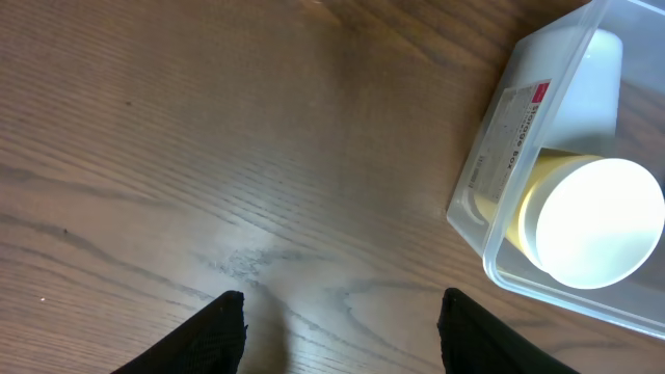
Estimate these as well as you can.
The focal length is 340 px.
1. Compare the yellow cup at (587, 220) with the container at (499, 165): which one is closer to the camera?
yellow cup
2. Roughly how far is the spot at pixel (114, 18) from the yellow cup at (587, 220) in the actual scene? Use mm. Leave out the unit.
346
3. camera distance: the spot at pixel (212, 91) less than the spot at pixel (446, 266)? Yes or no?
yes
4. How far is the spot at pixel (114, 18) from where the picture was taken? Use mm. Leave out the unit.
248
5. which one is more distant the spot at pixel (104, 275) or the spot at pixel (24, 33)
spot at pixel (104, 275)
